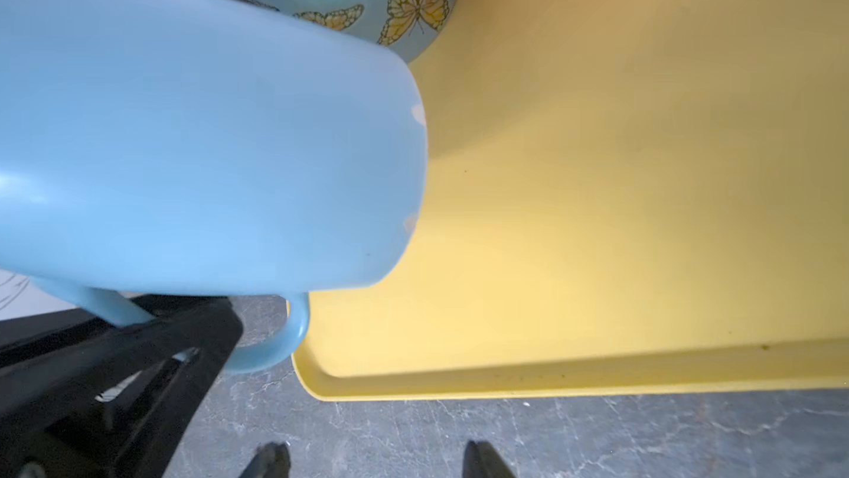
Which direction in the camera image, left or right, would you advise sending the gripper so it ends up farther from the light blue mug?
right
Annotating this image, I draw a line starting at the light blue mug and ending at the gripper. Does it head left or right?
right
